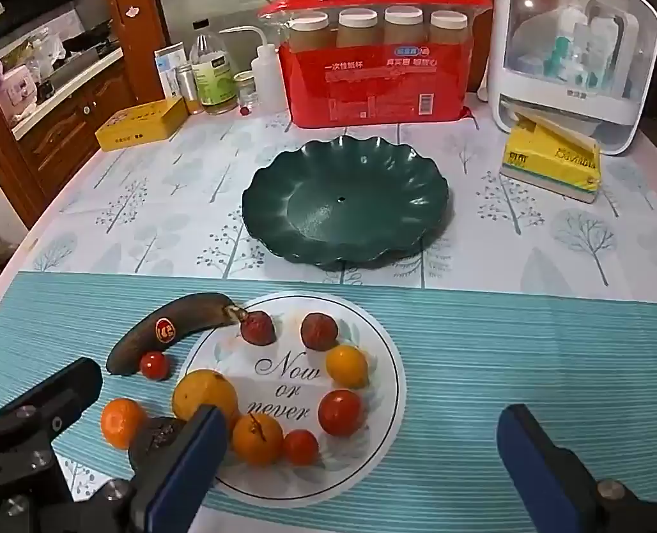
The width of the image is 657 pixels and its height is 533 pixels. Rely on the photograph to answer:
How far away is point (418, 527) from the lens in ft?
0.743

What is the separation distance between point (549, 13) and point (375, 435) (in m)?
0.662

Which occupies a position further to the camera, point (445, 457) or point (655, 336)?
point (655, 336)

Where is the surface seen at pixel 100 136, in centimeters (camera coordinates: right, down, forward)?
(-47.8, -27.8, 68.5)

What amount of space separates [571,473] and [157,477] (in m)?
0.100

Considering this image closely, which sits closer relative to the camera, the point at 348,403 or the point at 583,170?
the point at 348,403

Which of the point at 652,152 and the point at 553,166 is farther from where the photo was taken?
the point at 652,152

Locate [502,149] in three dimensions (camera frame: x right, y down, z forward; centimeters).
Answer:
(25.8, -18.2, 53.0)

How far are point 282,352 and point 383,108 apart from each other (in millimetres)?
422

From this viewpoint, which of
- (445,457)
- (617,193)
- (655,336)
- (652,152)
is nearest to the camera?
(445,457)

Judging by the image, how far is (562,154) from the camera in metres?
0.424

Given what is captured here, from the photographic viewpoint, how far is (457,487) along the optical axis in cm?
24.2

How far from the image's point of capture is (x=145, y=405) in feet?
1.043

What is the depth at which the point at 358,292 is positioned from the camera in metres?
0.378

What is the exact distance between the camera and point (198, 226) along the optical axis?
0.478m

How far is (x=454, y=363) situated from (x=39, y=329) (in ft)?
1.613

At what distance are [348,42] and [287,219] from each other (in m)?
0.279

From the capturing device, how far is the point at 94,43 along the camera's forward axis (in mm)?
1551

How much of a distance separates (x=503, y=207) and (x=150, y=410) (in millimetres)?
448

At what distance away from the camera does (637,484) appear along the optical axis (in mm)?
206

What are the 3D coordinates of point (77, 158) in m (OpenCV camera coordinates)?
(-1.097, -0.489, 1.399)

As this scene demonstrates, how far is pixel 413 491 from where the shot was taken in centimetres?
24.6

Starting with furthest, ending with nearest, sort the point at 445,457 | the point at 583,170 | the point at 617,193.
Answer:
the point at 617,193 → the point at 583,170 → the point at 445,457
